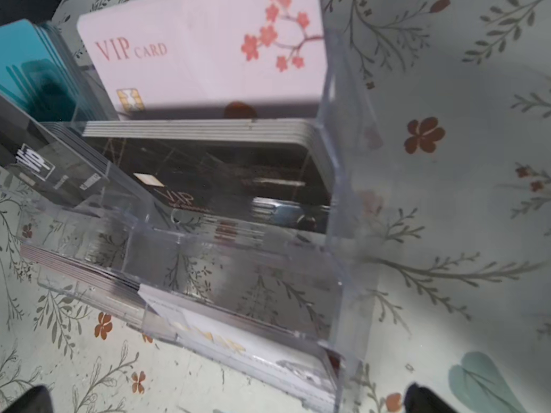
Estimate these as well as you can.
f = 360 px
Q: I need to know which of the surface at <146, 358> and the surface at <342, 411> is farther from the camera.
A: The surface at <146, 358>.
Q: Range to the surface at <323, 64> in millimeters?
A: 88 millimeters.
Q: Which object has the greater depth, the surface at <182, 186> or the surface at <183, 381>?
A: The surface at <183, 381>.
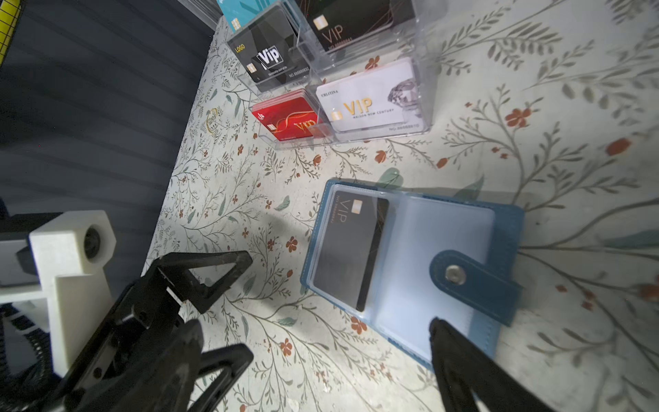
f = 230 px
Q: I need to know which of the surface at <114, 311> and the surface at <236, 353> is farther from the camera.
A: The surface at <114, 311>.
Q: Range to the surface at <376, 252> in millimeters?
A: 182 millimeters.
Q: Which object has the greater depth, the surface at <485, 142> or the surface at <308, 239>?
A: The surface at <308, 239>.
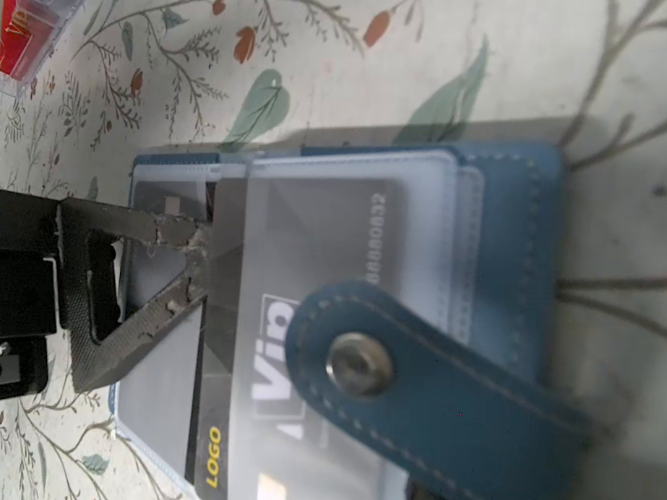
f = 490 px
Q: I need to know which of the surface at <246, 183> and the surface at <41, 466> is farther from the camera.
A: The surface at <41, 466>.
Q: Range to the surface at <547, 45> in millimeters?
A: 102 millimeters.
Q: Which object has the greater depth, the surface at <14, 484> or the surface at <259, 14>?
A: The surface at <14, 484>.
